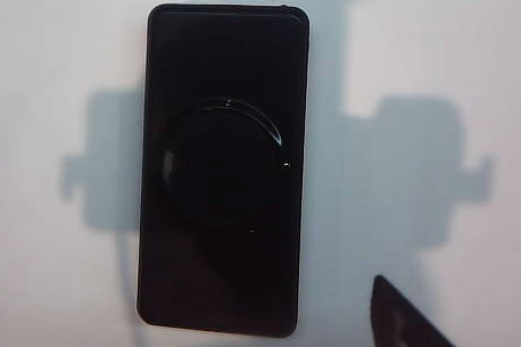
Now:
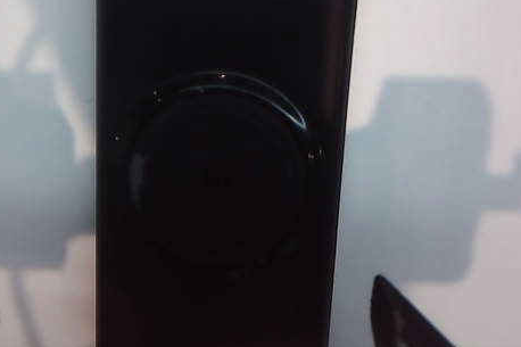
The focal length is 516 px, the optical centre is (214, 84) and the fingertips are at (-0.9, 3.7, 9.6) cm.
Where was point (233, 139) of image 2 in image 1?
[230, 141]
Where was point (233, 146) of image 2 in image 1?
[230, 146]
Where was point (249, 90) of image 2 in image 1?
[240, 109]
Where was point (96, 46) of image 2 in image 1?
[145, 83]
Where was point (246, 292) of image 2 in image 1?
[238, 250]
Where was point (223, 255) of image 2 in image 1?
[222, 220]
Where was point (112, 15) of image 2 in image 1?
[155, 63]
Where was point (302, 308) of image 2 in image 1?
[277, 264]
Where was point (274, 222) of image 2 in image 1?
[257, 198]
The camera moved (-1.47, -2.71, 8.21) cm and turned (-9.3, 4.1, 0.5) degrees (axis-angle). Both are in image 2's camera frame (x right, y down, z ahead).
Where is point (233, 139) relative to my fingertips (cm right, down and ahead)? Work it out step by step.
Match in image 1: (230, 141)
Lens distortion: small
Corrected for the turn = (230, 141) rotated by (9.3, -4.1, -0.5) degrees = (193, 57)
Shift in y = 57 − 139 = -82 px
Pixels from centre = 57 − 84 = -27 px
Depth = (focal length × move down − pixels from centre × move ahead) / shift = (516 × (-2.71) − (-27) × 8.21) / (-82) = (-1398.36 − (-221.67)) / (-82) = -1176.69 / (-82) = 14.3 cm
Right of the camera = (x − centre x) × depth / focal length = (233 − 214) × 14.3 / 516 = 0.5 cm
Down from the camera = (y − centre y) × depth / focal length = (139 − 84) × 14.3 / 516 = 1.5 cm
From the fingertips = (right, down, depth) − fingertips = (0.5, 1.5, 14.3) − (-0.9, 3.7, 9.6) = (1.4, -2.2, 4.7) cm
Would closing now pinch that exact spot? no
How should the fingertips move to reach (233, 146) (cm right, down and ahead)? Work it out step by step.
Match in image 1: (230, 146)
Lens distortion: small
Corrected for the turn = (230, 146) rotated by (9.3, -4.1, -0.5) degrees = (193, 62)
Shift in y = 62 − 146 = -84 px
Pixels from centre = 62 − 84 = -22 px
Depth = (focal length × move down − pixels from centre × move ahead) / shift = (516 × (-2.71) − (-22) × 8.21) / (-84) = (-1398.36 − (-180.62)) / (-84) = -1217.74 / (-84) = 14.5 cm
Right of the camera = (x − centre x) × depth / focal length = (233 − 214) × 14.5 / 516 = 0.5 cm
Down from the camera = (y − centre y) × depth / focal length = (146 − 84) × 14.5 / 516 = 1.7 cm
From the fingertips = (right, down, depth) − fingertips = (0.5, 1.7, 14.5) − (-0.9, 3.7, 9.6) = (1.4, -2.0, 4.9) cm
Would closing now pinch that exact spot? no
